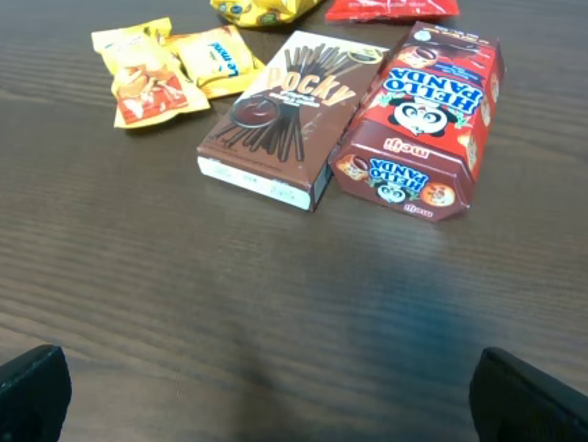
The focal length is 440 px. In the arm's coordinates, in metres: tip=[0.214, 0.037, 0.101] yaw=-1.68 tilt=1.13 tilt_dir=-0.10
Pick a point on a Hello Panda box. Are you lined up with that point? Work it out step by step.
Hello Panda box: at (419, 119)
Going straight down, the gripper lands: below the image
Offset right in the image ≈ 0.086 m
Offset up in the image ≈ 0.164 m
Image right, in the arm's axes = (cos(yaw), sin(yaw)) = (cos(-1.68), sin(-1.68)) = (-0.109, -0.994)
Image up, in the arm's axes = (-sin(yaw), cos(yaw)) = (0.994, -0.109)
Move = offset right × image right + offset up × image up = 0.086 × (-0.109, -0.994) + 0.164 × (0.994, -0.109) = (0.154, -0.103) m
Target = tip + move = (0.214, 0.037) + (0.154, -0.103) = (0.368, -0.066) m
Distance to move = √(0.154² + (-0.103)²) = 0.185 m
Lined up (within 0.02 m)? 0.185 ≥ 0.02, so no
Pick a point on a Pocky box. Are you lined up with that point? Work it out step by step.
Pocky box: at (277, 113)
Going straight down, the gripper lands: below the image
Offset right in the image ≈ 0.005 m
Offset up in the image ≈ 0.193 m
Image right, in the arm's axes = (cos(yaw), sin(yaw)) = (cos(-1.68), sin(-1.68)) = (-0.109, -0.994)
Image up, in the arm's axes = (-sin(yaw), cos(yaw)) = (0.994, -0.109)
Move = offset right × image right + offset up × image up = 0.005 × (-0.109, -0.994) + 0.193 × (0.994, -0.109) = (0.191, -0.026) m
Target = tip + move = (0.214, 0.037) + (0.191, -0.026) = (0.405, 0.011) m
Distance to move = √(0.191² + (-0.026)²) = 0.193 m
Lined up (within 0.02 m)? 0.193 ≥ 0.02, so no
